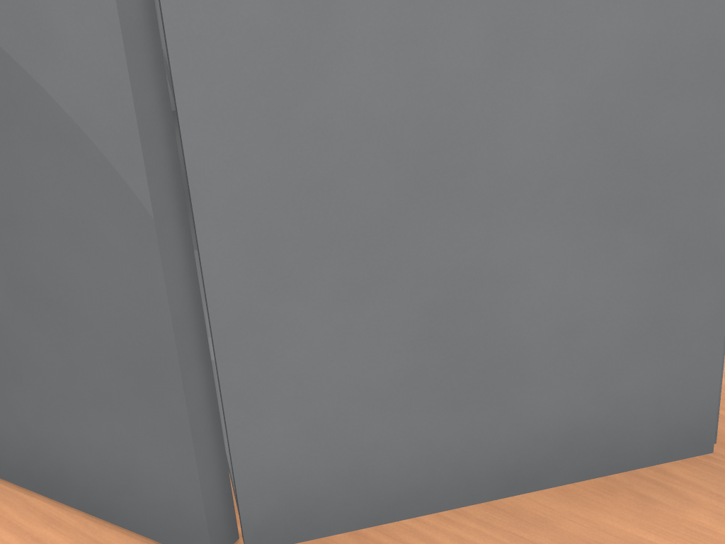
distance the surface at x=533, y=224 to the surface at x=535, y=448	9 cm
the surface at x=677, y=226 depth	38 cm
the surface at x=535, y=448 depth (from camera)	41 cm
